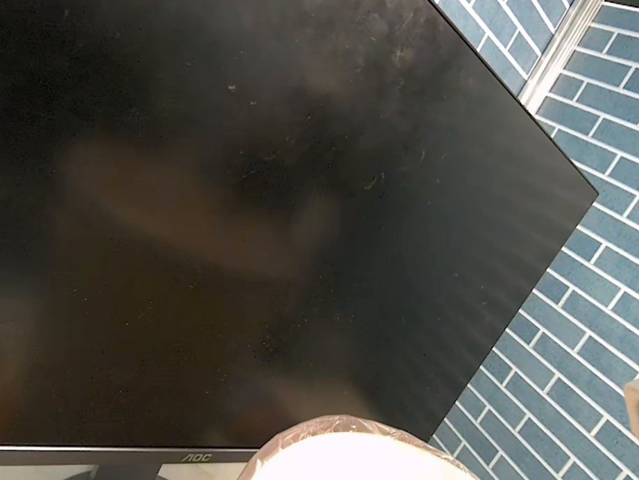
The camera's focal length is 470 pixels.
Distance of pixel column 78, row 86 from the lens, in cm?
roughly 23.3 cm
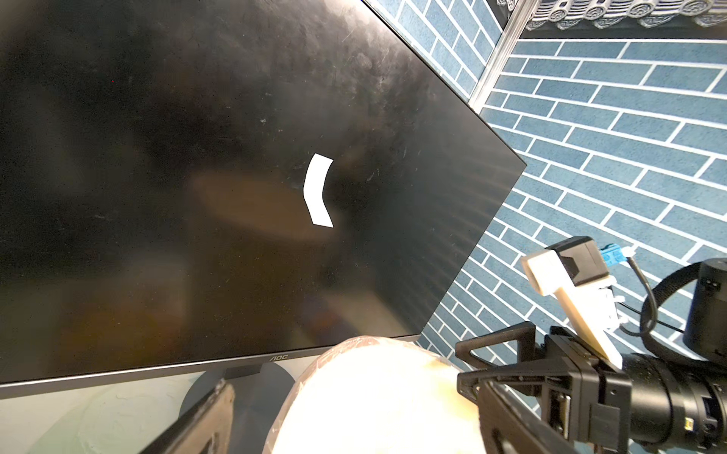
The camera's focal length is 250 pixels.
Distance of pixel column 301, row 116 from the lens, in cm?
roughly 20.4 cm
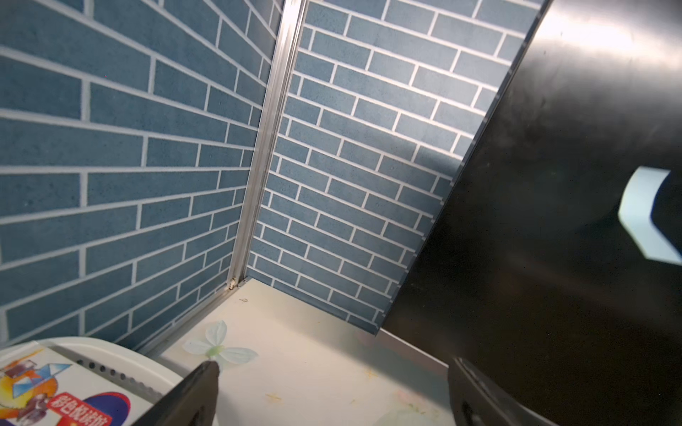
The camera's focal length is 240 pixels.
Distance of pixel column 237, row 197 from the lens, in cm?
roughly 54.1 cm
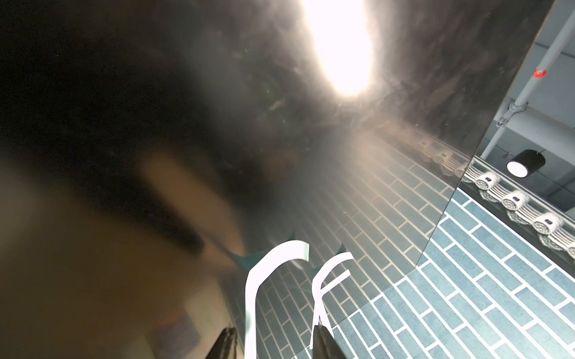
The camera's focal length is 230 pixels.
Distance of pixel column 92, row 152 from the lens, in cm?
roughly 4.2 cm
